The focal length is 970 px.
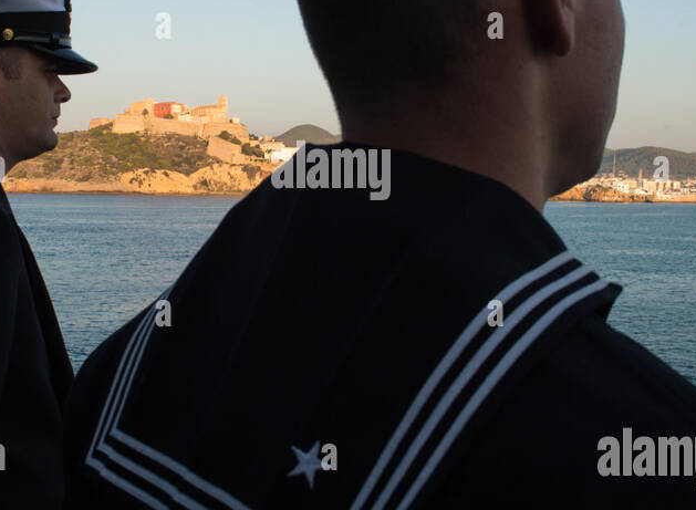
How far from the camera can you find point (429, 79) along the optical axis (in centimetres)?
101

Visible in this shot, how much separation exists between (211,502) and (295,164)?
381 millimetres

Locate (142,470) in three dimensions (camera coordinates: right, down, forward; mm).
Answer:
(-222, 233, 1056)

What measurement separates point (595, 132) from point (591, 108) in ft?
0.12

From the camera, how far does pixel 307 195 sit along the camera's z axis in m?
1.04

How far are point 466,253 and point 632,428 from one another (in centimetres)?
20

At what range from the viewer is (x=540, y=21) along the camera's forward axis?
1.00 m

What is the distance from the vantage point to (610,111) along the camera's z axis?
111cm

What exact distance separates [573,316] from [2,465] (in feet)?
6.59

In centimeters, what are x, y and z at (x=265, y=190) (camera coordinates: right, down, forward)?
(-10, -8, 115)

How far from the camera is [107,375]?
1295mm

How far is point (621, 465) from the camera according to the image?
0.79 meters

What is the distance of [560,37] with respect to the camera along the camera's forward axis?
100cm

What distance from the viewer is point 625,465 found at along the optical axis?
2.60ft

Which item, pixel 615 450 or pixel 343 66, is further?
pixel 343 66

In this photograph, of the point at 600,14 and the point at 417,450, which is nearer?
the point at 417,450

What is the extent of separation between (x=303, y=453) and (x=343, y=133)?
382 mm

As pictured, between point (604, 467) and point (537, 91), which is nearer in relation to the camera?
point (604, 467)

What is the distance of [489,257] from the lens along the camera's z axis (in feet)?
2.89

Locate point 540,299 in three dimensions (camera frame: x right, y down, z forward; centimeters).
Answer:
(17, 4, 85)

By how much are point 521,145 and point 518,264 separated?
184 mm
